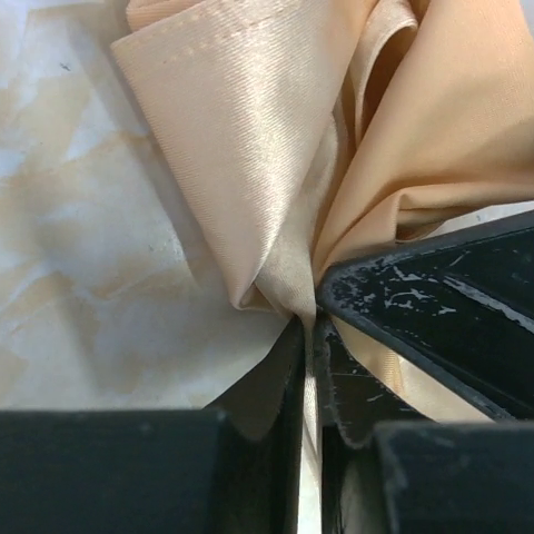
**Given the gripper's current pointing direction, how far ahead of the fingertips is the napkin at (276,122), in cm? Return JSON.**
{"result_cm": 1.8}

